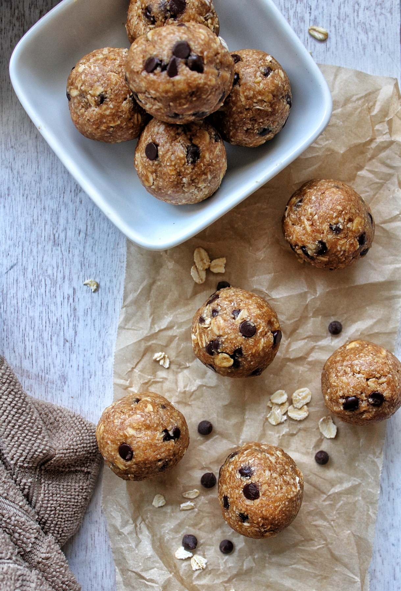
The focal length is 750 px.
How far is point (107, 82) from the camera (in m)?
0.309
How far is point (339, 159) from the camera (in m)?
0.368
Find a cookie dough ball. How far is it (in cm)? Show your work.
Position in the image: (180, 72)
Endpoints: (126, 68), (233, 77)
Size in the image = √((233 − 126)² + (77 − 68)²) = 107 px
Physical size ≈ 4.1 cm
Distance from the camera = focal length × physical size / size in the image = 750 × 4.1 / 107 = 28.7 cm
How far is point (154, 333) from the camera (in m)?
0.372
